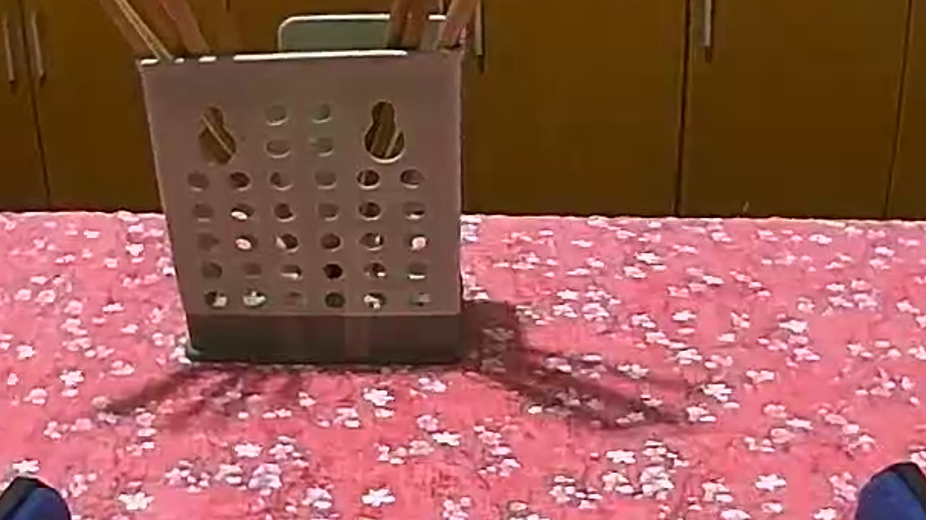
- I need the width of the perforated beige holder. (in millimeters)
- 128 millimeters
